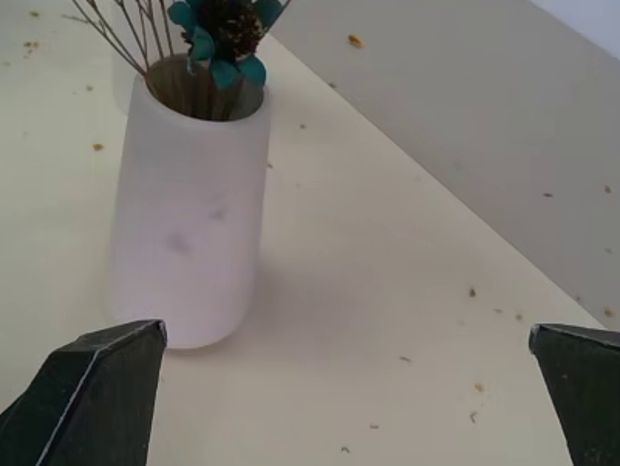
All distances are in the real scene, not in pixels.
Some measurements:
> Tell me the distance between point 135,233 and point 166,183. No need to be exact.
4 centimeters
> Tell me the distance between point 280,342 and point 82,349. No need to be exact.
27 centimeters
> Tell me the distance between point 405,167 and point 385,109. No need to be exact.
8 centimeters
> How far away does point 160,116 sit from the point where this was shot? No need to be exact.
24 centimeters
> Please tell me the depth of point 280,342 as seen from the camera. No need to be exact.
34 centimeters
> Is point 385,109 more distant from the camera than 41 centimeters?
Yes
> Estimate depth: point 82,349. No need to be exact.
8 centimeters
